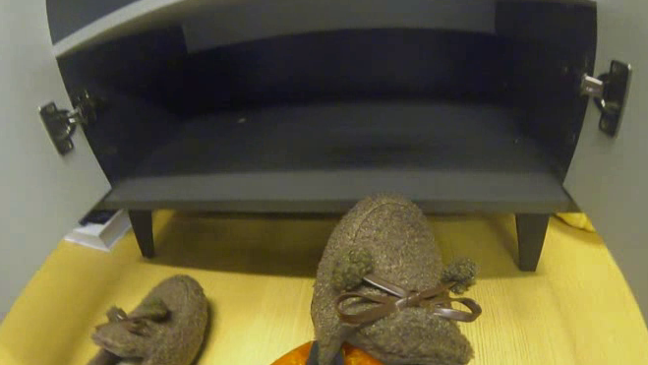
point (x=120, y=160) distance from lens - 12.3 inches
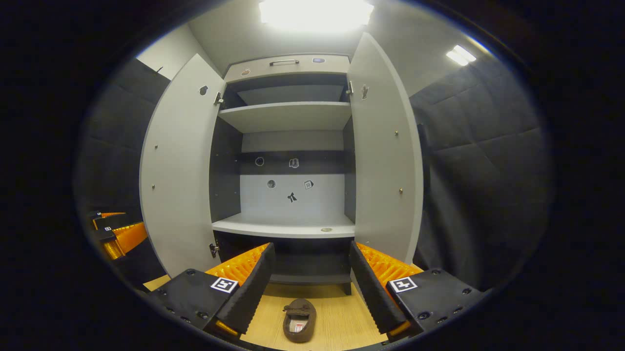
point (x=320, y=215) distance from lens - 26.5 inches
